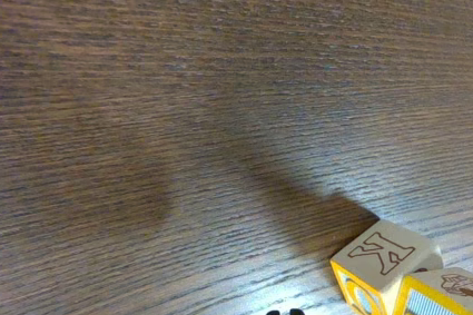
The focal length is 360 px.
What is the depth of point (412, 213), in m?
0.168
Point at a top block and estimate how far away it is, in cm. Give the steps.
Location: (390, 252)
Endpoints: (351, 304), (413, 231)
Size in pixels = √((413 - 351)² + (304 - 231)²) = 96 px
Actual size ≈ 3.9 cm
Distance from the camera = focal length × actual size / size in pixels = 360 × 3.9 / 96 = 14.6 cm
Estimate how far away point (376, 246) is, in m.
0.143
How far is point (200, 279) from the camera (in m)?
0.121
